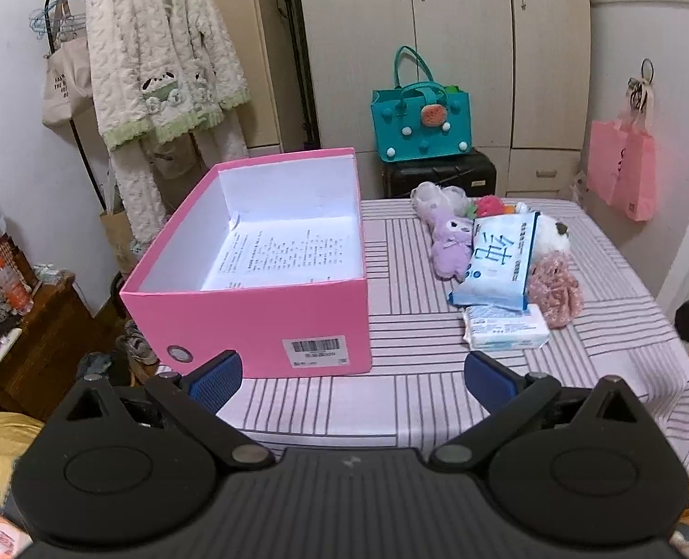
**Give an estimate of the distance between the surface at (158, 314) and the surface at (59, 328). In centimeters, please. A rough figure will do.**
80 cm

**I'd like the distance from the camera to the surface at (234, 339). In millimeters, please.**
269 mm

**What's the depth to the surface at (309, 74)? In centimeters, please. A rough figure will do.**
100 cm

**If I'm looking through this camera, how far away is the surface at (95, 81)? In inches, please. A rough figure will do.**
22 in

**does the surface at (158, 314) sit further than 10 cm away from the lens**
yes

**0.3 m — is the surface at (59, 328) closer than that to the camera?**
no

